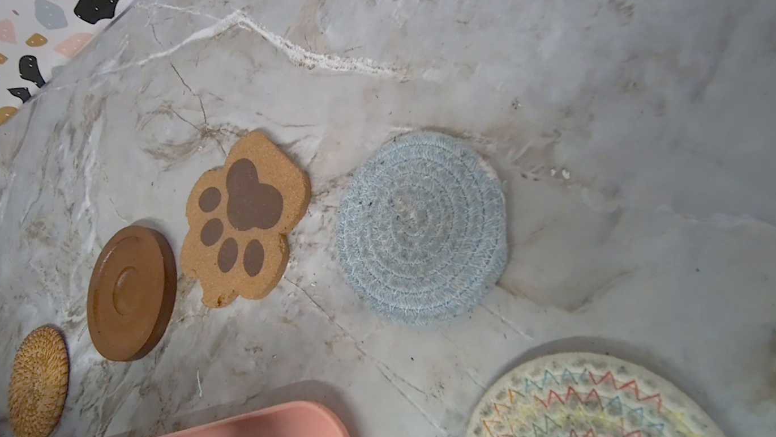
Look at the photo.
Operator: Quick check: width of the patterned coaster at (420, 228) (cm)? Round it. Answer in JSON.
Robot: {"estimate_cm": 10}
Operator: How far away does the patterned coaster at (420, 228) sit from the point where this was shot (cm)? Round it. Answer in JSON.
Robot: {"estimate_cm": 22}
